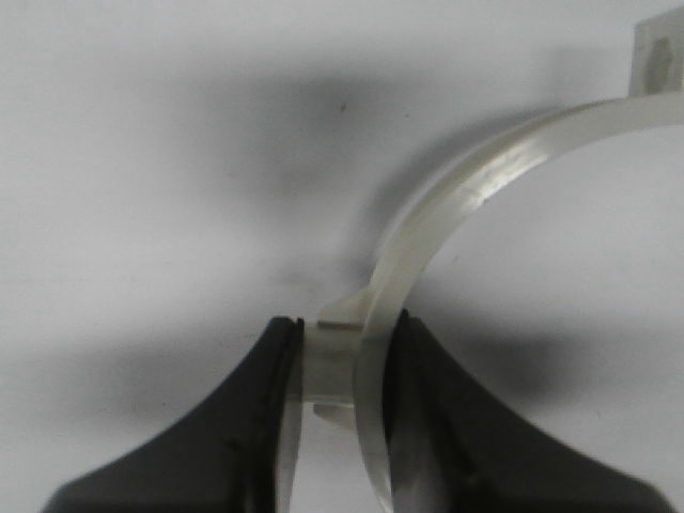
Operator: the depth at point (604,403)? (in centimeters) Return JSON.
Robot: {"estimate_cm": 16.1}
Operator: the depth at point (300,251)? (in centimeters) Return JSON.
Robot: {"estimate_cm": 14.0}
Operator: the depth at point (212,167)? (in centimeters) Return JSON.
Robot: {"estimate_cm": 13.4}
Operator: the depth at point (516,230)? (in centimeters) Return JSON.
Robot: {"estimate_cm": 14.8}
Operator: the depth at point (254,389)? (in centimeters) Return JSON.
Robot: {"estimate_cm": 8.7}
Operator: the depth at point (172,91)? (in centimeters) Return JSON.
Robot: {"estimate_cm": 13.0}
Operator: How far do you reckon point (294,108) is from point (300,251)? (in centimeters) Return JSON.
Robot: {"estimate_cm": 3.7}
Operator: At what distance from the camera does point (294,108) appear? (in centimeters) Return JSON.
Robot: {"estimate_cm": 13.5}
